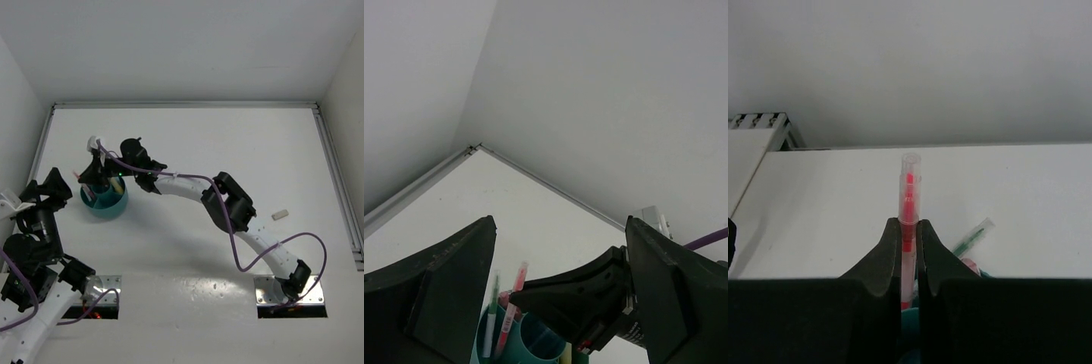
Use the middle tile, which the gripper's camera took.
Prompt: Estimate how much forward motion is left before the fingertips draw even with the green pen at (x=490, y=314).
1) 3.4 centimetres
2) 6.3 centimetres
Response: 1)

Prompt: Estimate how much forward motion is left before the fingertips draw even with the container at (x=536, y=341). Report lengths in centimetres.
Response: 0.9 centimetres

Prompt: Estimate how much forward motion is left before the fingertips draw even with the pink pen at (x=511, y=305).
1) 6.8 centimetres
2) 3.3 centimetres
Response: 2)

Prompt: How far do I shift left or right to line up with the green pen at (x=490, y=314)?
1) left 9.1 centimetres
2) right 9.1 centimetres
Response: 1)

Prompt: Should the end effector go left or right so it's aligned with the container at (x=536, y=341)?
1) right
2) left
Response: 2)

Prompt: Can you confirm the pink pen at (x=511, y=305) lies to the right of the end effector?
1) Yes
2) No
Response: 2)

